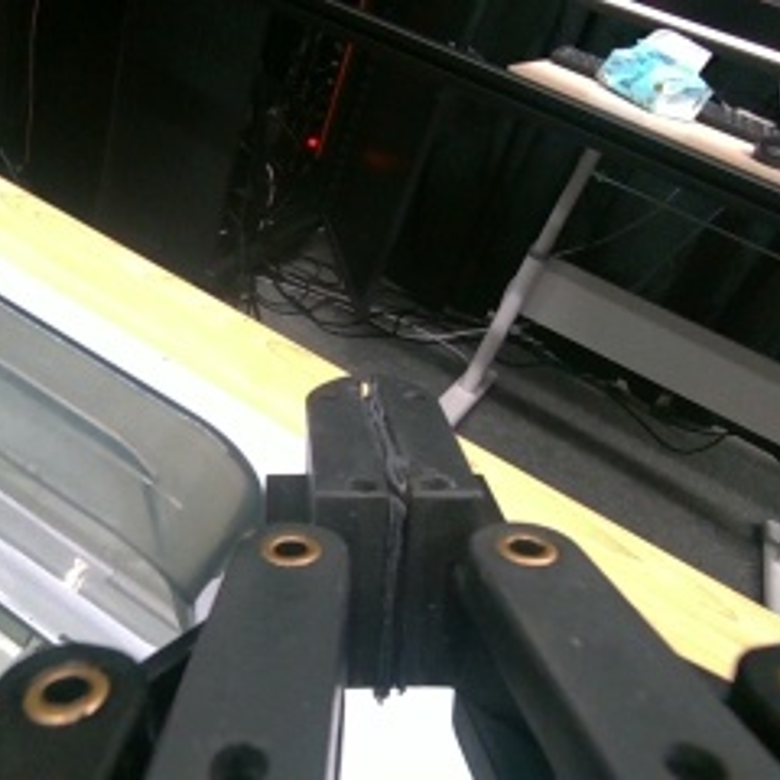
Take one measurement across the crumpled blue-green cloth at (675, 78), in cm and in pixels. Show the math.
Physical span ≈ 14.6 cm
Opposite edges: (618, 50), (708, 95)
Span in the image = √((708 − 618)² + (95 − 50)²) = 101 px
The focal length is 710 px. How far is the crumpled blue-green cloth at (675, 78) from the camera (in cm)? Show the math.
Depth = focal length × physical span ÷ span in the image = 710 × 14.6 ÷ 101 = 102.6 cm
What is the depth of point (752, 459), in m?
1.830
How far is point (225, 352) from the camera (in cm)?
39.4
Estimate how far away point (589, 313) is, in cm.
150.8
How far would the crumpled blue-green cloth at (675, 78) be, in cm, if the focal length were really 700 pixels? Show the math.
Depth = focal length × physical span ÷ span in the image = 700 × 14.6 ÷ 101 = 101.2 cm
